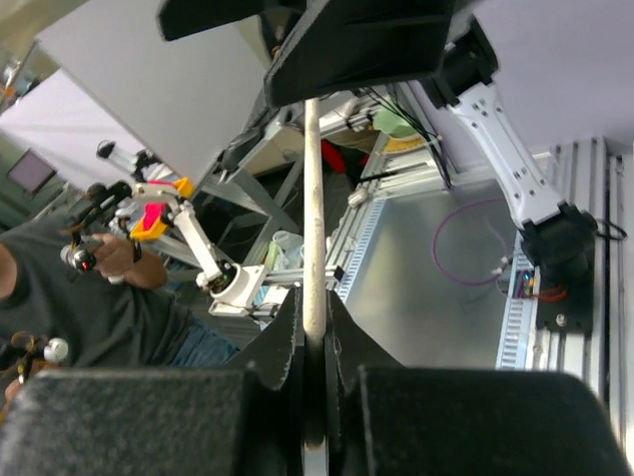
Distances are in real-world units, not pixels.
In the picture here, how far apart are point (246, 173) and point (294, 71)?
2440mm

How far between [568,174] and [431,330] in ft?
1.27

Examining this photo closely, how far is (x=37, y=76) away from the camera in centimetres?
244.3

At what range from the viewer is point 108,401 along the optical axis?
0.03m

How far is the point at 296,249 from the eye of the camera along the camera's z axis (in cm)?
231.8

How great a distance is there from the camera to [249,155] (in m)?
0.72

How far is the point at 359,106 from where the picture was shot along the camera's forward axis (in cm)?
147.1

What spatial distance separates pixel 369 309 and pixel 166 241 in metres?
1.86

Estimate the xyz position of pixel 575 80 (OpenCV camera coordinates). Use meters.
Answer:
(0.447, -0.272, 0.670)

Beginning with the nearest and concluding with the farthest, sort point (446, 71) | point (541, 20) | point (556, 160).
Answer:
point (446, 71) → point (541, 20) → point (556, 160)

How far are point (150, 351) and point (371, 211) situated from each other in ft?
2.43

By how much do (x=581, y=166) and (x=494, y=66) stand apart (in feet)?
1.14

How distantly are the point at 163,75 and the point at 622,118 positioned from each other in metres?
2.12

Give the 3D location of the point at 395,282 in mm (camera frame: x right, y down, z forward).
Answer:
(163, 92, 816)

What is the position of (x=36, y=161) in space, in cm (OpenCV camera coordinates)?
(-204.6, -55.5, 285.2)

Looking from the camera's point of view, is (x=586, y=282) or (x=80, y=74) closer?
(x=586, y=282)

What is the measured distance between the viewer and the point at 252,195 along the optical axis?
255.0cm

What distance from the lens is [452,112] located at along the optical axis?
531 mm

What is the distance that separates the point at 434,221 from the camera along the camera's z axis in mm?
859

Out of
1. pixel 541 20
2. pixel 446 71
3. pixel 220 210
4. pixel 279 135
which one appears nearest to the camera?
pixel 446 71

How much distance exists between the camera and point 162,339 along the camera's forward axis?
115.6cm

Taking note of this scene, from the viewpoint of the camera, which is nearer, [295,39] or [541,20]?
[295,39]

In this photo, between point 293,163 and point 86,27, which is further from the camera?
point 293,163
